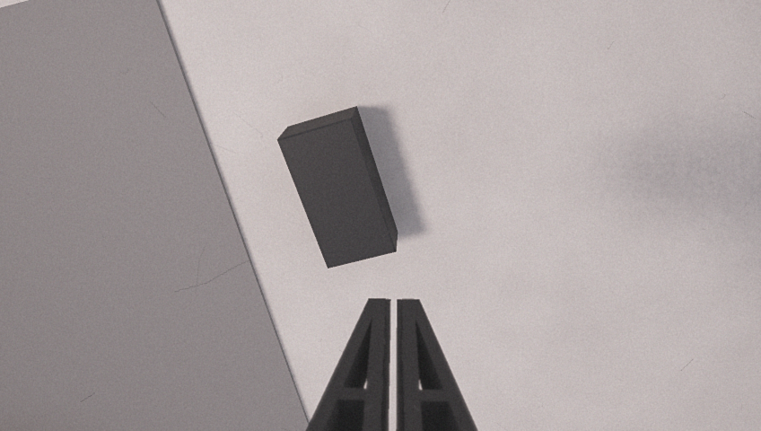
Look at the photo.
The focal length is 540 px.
[request] What distance lies between the point at (302, 196) and the tips of the gripper?
[A] 57.8 cm
[B] 8.3 cm
[C] 30.3 cm
[D] 15.9 cm
[reply] B
[request] How far to the side of the end effector does the block seen at (340, 187) lie (cm)?
[reply] left: 1.7 cm
[request] In this image, how far are the gripper's fingertips from the point at (33, 319)?
[A] 132.8 cm
[B] 18.8 cm
[C] 36.1 cm
[D] 69.3 cm
[reply] B
[request] How much further along its pointing direction must the tool tip go to reach the level of the block seen at (340, 187)?
[A] 4.8 cm
[B] 7.7 cm
[reply] B
[request] Is the point at (336, 128) less than 4 cm from the gripper's fingertips?
[A] No
[B] Yes
[reply] A
